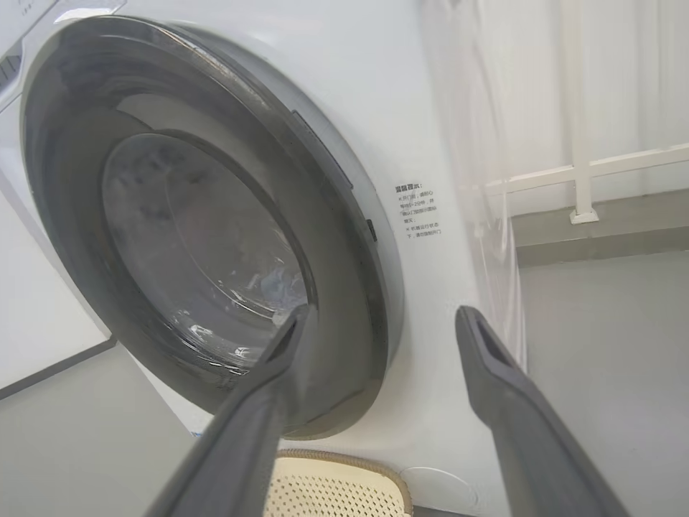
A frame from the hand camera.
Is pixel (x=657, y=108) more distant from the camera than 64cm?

yes

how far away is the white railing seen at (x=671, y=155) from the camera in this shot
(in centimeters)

93.1cm

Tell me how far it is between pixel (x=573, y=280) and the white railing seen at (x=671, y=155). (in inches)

18.4in

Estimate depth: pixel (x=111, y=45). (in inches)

11.1in

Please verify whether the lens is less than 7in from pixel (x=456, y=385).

no

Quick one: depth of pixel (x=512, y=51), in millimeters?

1047mm

